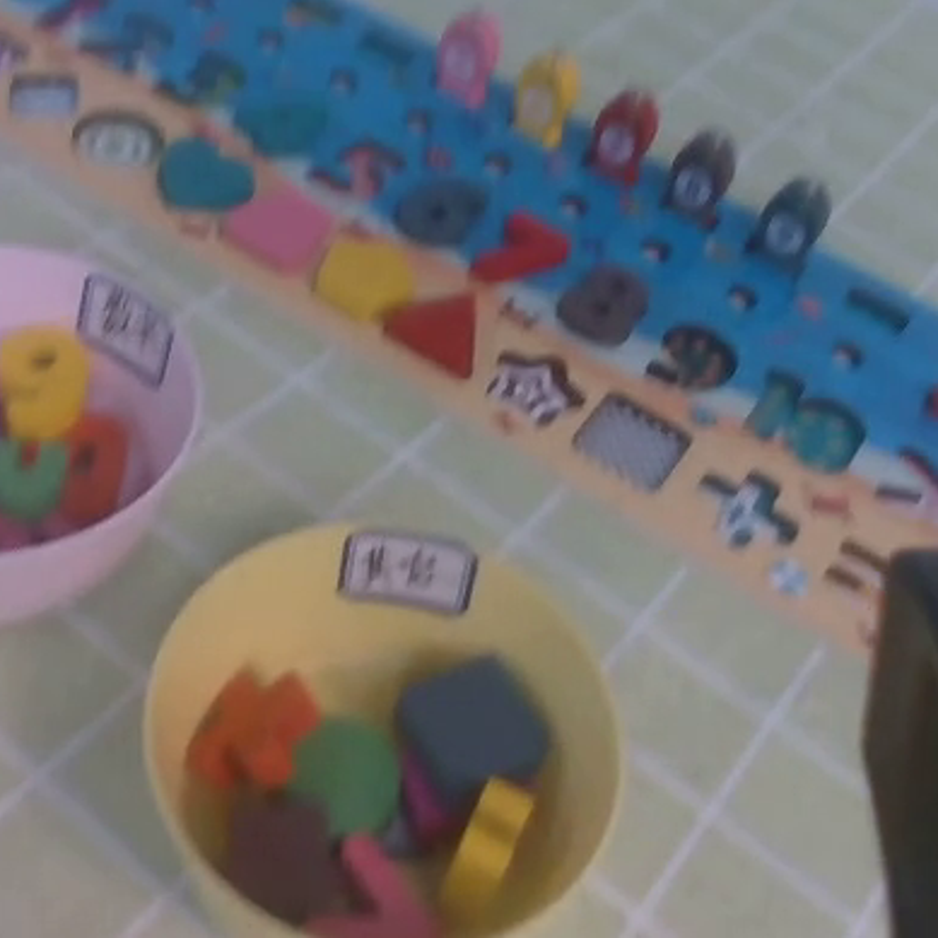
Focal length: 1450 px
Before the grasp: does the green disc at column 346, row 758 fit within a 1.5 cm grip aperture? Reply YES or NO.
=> NO.
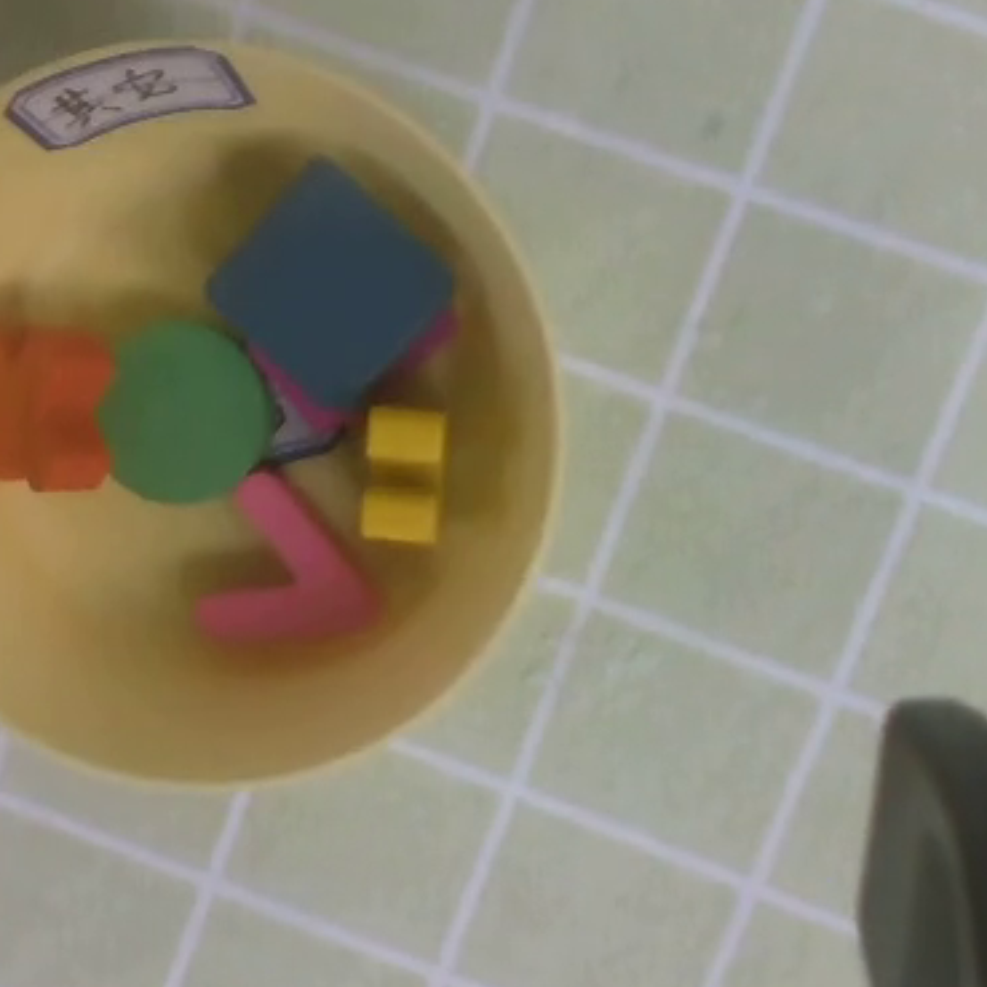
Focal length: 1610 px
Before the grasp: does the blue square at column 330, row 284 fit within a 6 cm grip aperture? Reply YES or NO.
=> YES.
